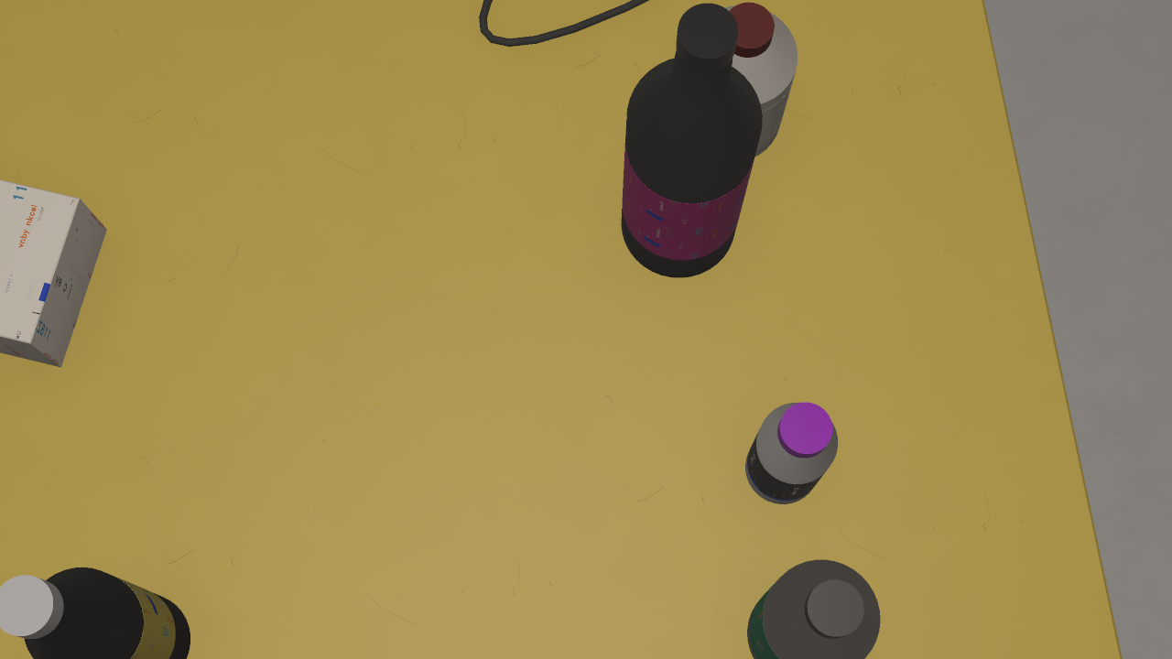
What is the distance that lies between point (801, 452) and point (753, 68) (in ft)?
0.783

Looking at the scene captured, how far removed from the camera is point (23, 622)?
83.8cm

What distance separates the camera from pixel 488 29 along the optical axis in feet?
3.817

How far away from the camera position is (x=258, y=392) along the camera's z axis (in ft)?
3.622

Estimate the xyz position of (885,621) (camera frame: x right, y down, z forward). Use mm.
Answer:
(187, 182, 1065)

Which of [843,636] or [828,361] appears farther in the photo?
[828,361]

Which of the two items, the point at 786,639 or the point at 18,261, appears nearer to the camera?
the point at 786,639

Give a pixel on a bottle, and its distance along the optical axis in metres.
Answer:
(815, 615), 0.899 metres

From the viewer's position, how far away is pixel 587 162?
1.143 meters

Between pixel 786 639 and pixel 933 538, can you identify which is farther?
pixel 933 538

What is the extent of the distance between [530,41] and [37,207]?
34.1 cm

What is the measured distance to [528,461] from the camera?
109.2 cm

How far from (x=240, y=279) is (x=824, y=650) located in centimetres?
45.8

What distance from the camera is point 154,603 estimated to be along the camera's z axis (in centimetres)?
99.4

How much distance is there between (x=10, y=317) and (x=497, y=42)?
0.366m

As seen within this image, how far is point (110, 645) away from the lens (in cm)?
91.5

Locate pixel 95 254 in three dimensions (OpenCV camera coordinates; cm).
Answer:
(-32.2, -4.9, 112.2)

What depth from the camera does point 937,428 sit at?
3.596 ft
